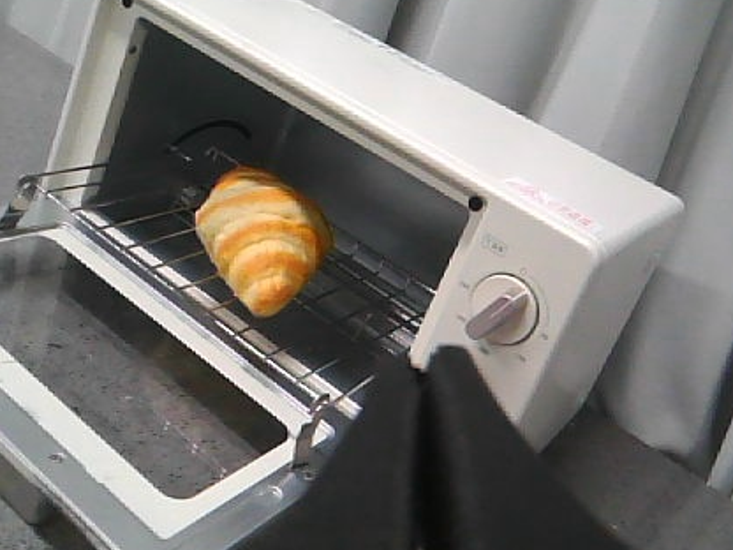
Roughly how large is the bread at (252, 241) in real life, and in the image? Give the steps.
Actual size ≈ 7.1 cm
Edge pixels: (221, 273), (301, 194)
Size in pixels = √((301 − 221)² + (273 − 194)²) = 112 px
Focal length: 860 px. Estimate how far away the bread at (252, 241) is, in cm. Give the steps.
Distance = focal length × actual size / size in pixels = 860 × 7.1 / 112 = 54.5 cm
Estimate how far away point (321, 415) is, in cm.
49.8
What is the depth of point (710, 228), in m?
0.707
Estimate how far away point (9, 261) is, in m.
0.548
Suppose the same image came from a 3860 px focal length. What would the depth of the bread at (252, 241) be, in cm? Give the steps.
Distance = focal length × actual size / size in pixels = 3860 × 7.1 / 112 = 244.7 cm
